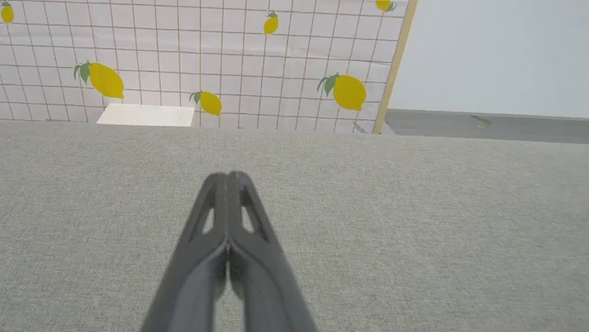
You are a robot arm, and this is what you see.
[request] What depth does the camera see the spot at pixel 282,45 at, in metres? A rough figure will do.
[reply] 0.89 m
[request] Between the spot at pixel 486,173 and the spot at pixel 46,167, which is further from where the shot was taken?
[reply] The spot at pixel 486,173
[request] Depth of the spot at pixel 360,195 from the viewer, in metres? A rough figure will do.
[reply] 0.36 m
[request] Which sits closer to the camera, the spot at pixel 325,119 or the spot at pixel 483,119, in this frame?
[reply] The spot at pixel 325,119
[request] Q: distance between the spot at pixel 325,119 and the spot at pixel 483,119, in metres? A rough figure will do.
[reply] 0.58 m
[request] how far away is the spot at pixel 8,114 from the camera in this shot
In metres, please. A rough figure will do.
[reply] 0.87 m
